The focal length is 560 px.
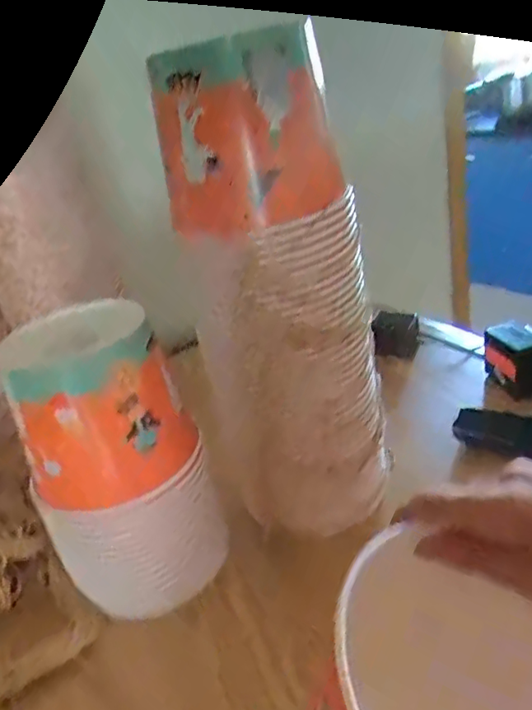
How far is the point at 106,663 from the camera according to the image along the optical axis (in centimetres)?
48.9

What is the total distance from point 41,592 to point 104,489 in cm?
16.5

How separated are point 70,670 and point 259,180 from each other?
0.442m

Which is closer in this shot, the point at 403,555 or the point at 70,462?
the point at 403,555

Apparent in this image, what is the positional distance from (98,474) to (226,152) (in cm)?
28.4

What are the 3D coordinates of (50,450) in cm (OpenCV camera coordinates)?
(-17.9, 7.9, 46.9)

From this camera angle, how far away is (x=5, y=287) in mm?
725

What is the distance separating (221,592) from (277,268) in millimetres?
311

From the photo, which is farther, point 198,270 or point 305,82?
point 198,270

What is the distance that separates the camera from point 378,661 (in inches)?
16.15

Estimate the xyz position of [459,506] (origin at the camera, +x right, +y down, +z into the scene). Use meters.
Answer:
(0.105, 0.081, 0.304)

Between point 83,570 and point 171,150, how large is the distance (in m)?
0.391

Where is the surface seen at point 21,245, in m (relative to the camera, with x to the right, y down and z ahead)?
(-0.308, -0.137, 0.709)

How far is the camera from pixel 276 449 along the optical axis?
1.745 ft

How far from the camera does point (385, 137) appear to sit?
73.0 centimetres

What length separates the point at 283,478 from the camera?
1.789 feet

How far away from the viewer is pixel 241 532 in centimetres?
56.5

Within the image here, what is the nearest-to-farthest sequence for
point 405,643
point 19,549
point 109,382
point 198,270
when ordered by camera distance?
1. point 405,643
2. point 109,382
3. point 198,270
4. point 19,549

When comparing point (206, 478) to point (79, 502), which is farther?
point (206, 478)

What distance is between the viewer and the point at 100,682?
47.5cm

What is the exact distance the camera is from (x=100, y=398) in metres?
0.460

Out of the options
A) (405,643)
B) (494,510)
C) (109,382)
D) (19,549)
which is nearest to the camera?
(494,510)

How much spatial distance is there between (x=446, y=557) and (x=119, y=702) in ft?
1.010
